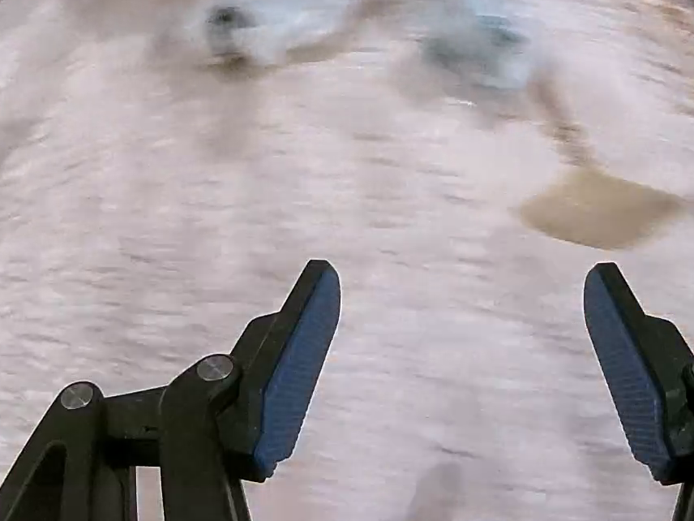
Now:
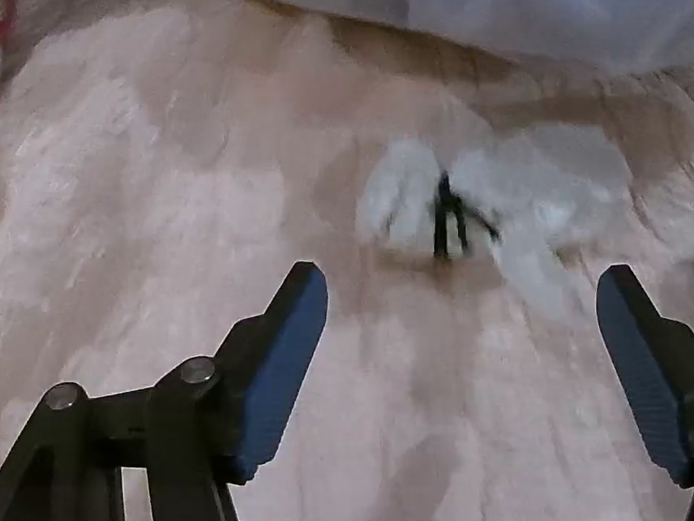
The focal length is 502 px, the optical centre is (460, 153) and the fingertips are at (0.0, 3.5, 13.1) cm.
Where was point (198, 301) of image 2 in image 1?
[89, 113]
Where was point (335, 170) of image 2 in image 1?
[178, 25]
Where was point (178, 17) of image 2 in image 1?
out of view
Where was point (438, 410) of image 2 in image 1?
[225, 152]
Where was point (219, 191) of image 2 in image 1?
[107, 49]
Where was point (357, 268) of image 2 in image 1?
[184, 76]
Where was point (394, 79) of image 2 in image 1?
out of view
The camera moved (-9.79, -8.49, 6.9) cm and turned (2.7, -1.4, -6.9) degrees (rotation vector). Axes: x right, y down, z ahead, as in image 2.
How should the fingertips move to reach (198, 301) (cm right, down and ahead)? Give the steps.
Same point in image 1: (89, 113)
Lens distortion: too large to triangulate
Depth ≈ 14.4 cm
Right of the camera ≈ -8.7 cm
Down from the camera ≈ 4.9 cm
From the fingertips = (right, down, depth) − fingertips = (-8.7, 4.9, 14.4) − (0.0, 3.5, 13.1) = (-8.7, 1.4, 1.3) cm
Would the fingertips close on that exact spot? no
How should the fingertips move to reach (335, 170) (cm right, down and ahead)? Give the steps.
Same point in image 1: (178, 25)
Lens distortion: too large to triangulate
Depth ≈ 18.3 cm
Right of the camera = (x − centre x) × depth / focal length = (335 − 460) × 18.3 / 502 = -4.6 cm
Down from the camera = (y − centre y) × depth / focal length = (170 − 153) × 18.3 / 502 = 0.6 cm
From the fingertips = (right, down, depth) − fingertips = (-4.6, 0.6, 18.3) − (0.0, 3.5, 13.1) = (-4.6, -2.9, 5.2) cm
Would the fingertips close on that exact spot? no
